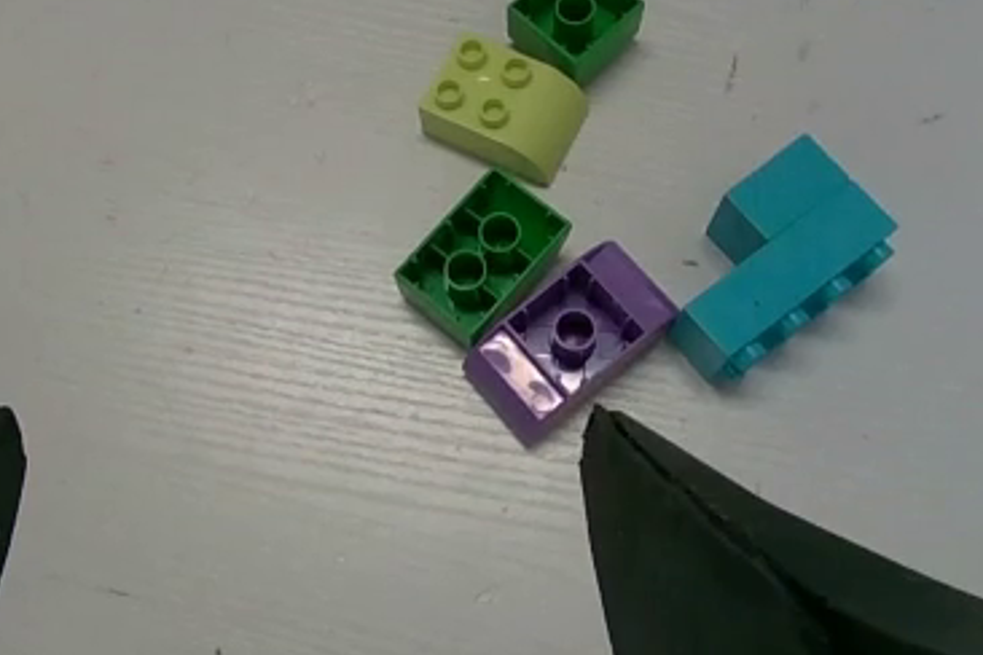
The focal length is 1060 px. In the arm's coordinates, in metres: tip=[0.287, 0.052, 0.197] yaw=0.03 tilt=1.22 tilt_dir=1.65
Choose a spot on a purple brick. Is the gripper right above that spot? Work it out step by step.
Purple brick: at (602, 312)
Going straight down, the gripper lands at: (415, 564)
Gap right in the picture ≈ 0.060 m
Gap up in the picture ≈ 0.073 m
Picture right, in the arm's axes = (cos(yaw), sin(yaw)) = (cos(0.03), sin(0.03)) = (1.000, 0.030)
Picture up, in the arm's axes = (-sin(yaw), cos(yaw)) = (-0.030, 1.000)
Move = gap right × picture right + gap up × picture up = 0.060 × (1.000, 0.030) + 0.073 × (-0.030, 1.000) = (0.058, 0.075) m
Goal = tip + move = (0.287, 0.052) + (0.058, 0.075) = (0.345, 0.127) m
Length of the move = √(0.058² + 0.075²) = 0.095 m
Lined up (within 0.02 m)? 0.095 ≥ 0.02, so no
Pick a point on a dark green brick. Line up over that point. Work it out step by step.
Dark green brick: at (573, 20)
Going straight down, the gripper lands at: (415, 564)
Gap right in the picture ≈ 0.058 m
Gap up in the picture ≈ 0.176 m
Picture right, in the arm's axes = (cos(yaw), sin(yaw)) = (cos(0.03), sin(0.03)) = (1.000, 0.030)
Picture up, in the arm's axes = (-sin(yaw), cos(yaw)) = (-0.030, 1.000)
Move = gap right × picture right + gap up × picture up = 0.058 × (1.000, 0.030) + 0.176 × (-0.030, 1.000) = (0.053, 0.178) m
Goal = tip + move = (0.287, 0.052) + (0.053, 0.178) = (0.340, 0.230) m
Length of the move = √(0.053² + 0.178²) = 0.186 m
Lined up before moving (within 0.02 m)? 0.186 ≥ 0.02, so no
